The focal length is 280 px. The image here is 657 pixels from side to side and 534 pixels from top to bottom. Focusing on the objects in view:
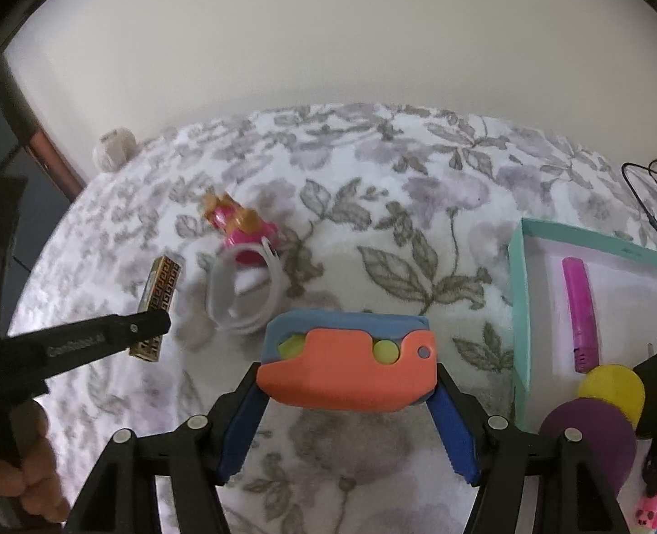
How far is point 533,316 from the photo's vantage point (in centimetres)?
13.4

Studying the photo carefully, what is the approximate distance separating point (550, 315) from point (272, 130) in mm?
360

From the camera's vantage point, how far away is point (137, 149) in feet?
1.657

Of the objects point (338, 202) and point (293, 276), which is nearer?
point (293, 276)

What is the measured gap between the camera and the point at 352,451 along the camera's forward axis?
4.86 inches

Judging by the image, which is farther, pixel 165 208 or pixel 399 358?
pixel 165 208

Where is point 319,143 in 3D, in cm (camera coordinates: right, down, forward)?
(-1.1, -13.6, 28.5)

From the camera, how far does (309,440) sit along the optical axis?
132 mm

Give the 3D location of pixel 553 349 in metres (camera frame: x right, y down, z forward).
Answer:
(0.132, 0.046, 0.120)

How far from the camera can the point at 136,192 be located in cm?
36.0

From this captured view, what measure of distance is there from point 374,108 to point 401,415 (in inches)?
13.07

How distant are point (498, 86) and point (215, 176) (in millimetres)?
367

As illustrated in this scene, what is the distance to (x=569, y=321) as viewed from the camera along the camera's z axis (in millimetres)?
125

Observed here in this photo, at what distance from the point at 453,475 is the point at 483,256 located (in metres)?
0.137

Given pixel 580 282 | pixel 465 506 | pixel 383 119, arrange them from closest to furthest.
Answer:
pixel 465 506 < pixel 580 282 < pixel 383 119

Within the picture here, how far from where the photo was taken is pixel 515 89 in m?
0.239

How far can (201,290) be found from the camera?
208 millimetres

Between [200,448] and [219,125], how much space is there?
0.472 m

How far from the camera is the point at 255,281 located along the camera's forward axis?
0.199m

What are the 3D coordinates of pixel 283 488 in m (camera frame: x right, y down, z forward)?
(-0.027, 0.121, 0.118)

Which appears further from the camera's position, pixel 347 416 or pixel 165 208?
pixel 165 208

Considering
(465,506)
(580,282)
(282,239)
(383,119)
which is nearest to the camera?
(465,506)

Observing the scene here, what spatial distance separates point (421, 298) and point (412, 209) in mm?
75
